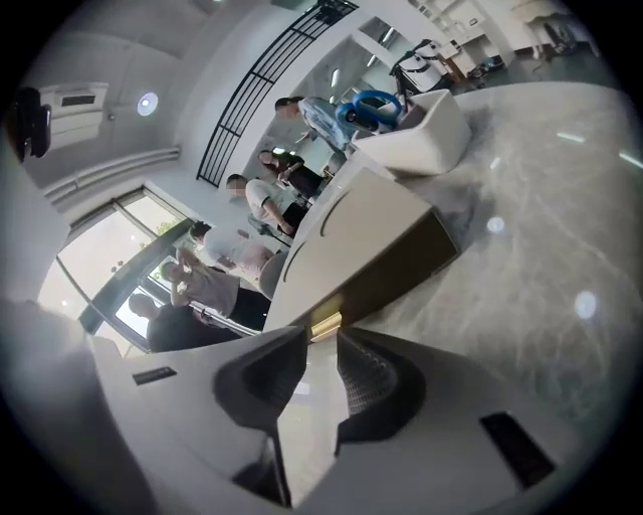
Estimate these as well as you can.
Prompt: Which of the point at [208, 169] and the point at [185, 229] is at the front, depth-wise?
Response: the point at [185, 229]

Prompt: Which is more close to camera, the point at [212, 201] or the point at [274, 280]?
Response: the point at [274, 280]

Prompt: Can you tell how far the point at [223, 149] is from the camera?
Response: about 3.14 m

